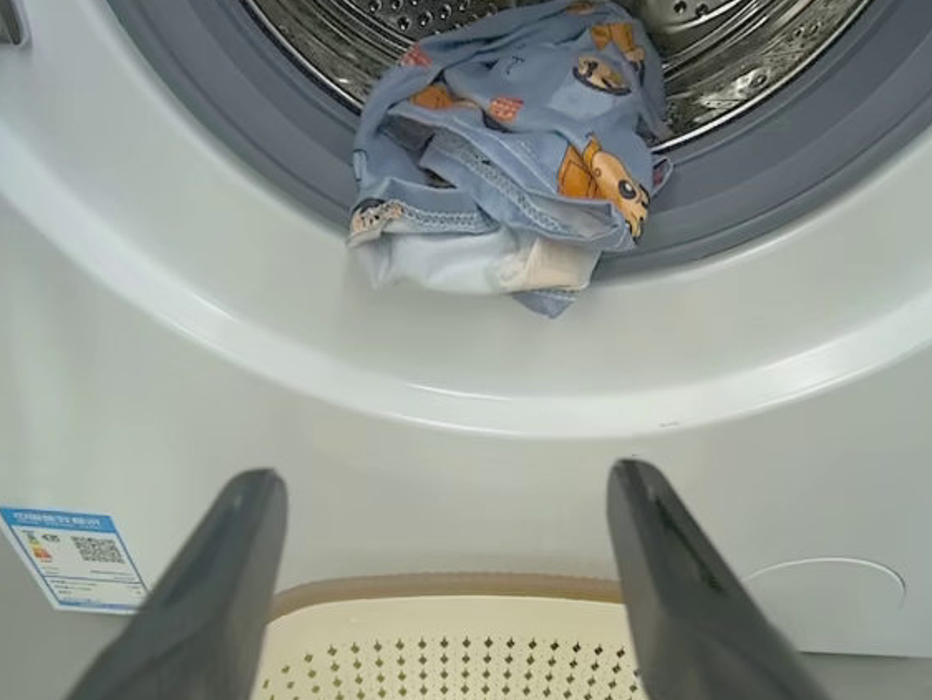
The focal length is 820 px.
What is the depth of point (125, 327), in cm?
33.7
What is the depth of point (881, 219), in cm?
30.7
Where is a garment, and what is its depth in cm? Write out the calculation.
Pixel: (513, 116)
Edge pixels: (360, 120), (664, 174)
Apparent span = sqrt((664 - 360)^2 + (174 - 120)^2) = 309 px
Actual span: about 12.0 cm
Distance = focal length * actual span / apparent span = 820 * 12.0 / 309 = 31.8 cm
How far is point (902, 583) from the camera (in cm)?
44.2
